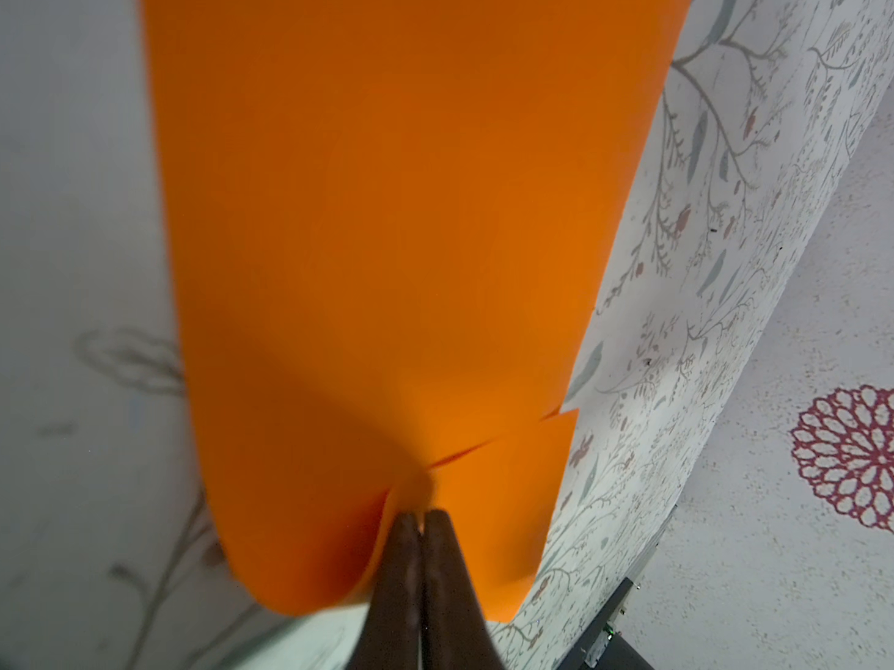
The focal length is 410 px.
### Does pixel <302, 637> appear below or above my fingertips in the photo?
below

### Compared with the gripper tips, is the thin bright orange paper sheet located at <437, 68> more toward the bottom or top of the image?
top

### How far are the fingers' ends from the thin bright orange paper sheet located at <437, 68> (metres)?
0.089

